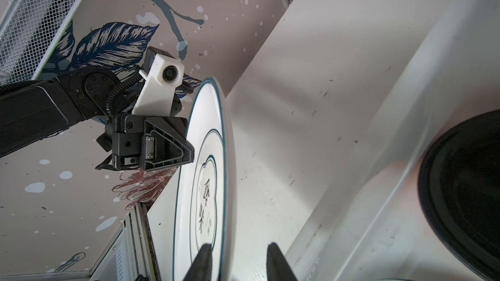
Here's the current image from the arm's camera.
Straight-line range from the fingertips to the upheld white plate at [205, 217]: 8.8 cm.
Relative to the jaws, the side-to-side position of the black plate at [466, 168] is 21.7 cm to the right.
Along where the gripper points, the separation between its tips and the black plate at [466, 168] is 8.7 cm.
